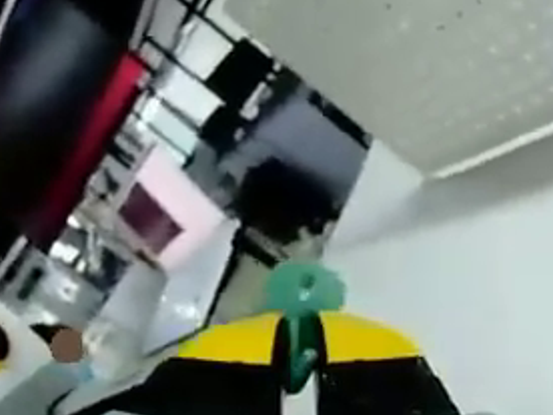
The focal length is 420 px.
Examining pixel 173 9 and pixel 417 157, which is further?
pixel 173 9

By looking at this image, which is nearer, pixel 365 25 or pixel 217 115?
pixel 365 25

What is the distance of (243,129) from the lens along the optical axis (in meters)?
3.00

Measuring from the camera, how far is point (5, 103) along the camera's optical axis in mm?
754

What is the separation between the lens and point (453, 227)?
1.561 ft

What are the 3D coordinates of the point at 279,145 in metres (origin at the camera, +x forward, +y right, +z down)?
(2.732, 0.019, -0.401)

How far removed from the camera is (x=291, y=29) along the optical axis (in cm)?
45.8

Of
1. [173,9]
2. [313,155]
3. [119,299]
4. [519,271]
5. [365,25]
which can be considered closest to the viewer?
[519,271]

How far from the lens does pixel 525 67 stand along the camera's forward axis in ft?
1.16

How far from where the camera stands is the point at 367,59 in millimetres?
446

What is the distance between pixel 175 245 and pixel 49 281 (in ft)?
16.36

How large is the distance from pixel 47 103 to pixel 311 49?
1.866 ft

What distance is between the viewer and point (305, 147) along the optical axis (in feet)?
8.76

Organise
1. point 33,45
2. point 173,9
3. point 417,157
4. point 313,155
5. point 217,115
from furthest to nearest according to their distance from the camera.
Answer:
point 173,9 → point 217,115 → point 313,155 → point 33,45 → point 417,157

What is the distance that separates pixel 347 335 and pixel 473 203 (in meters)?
0.43

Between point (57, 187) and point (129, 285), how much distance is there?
3616 mm

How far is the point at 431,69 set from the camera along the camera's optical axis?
415 millimetres

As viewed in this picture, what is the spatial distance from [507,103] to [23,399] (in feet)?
1.57

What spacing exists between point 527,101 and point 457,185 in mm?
156

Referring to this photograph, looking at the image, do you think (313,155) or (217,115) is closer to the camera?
(313,155)

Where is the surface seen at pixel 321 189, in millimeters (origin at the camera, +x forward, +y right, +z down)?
(2877, 305, -120)

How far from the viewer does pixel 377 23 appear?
0.40 metres

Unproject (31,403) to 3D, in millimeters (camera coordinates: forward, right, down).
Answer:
(148, -104, 91)
